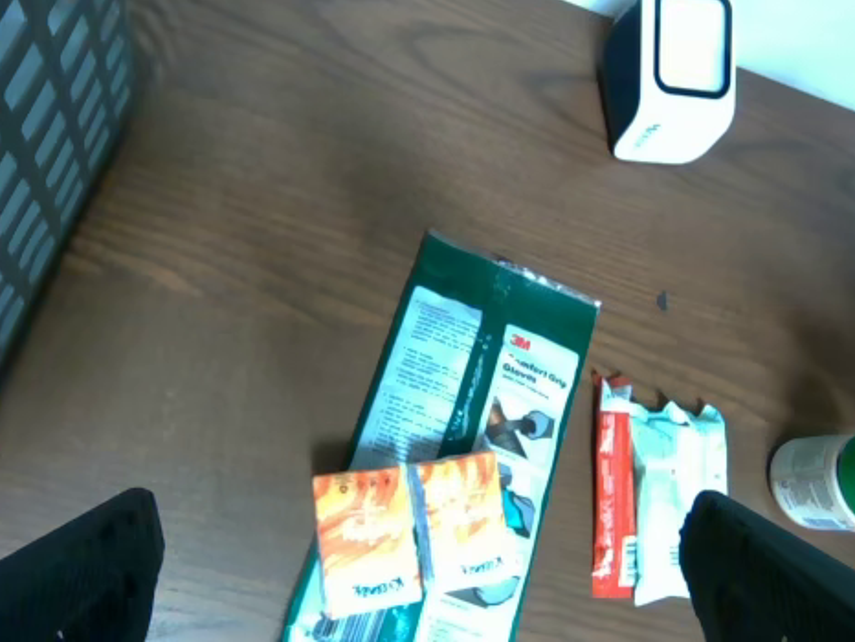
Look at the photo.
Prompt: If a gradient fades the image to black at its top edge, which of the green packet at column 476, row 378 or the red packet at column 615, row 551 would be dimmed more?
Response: The green packet

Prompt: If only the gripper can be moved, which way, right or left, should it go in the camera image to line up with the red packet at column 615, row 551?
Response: Right

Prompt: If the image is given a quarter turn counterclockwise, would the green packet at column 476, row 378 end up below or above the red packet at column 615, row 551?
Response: Below

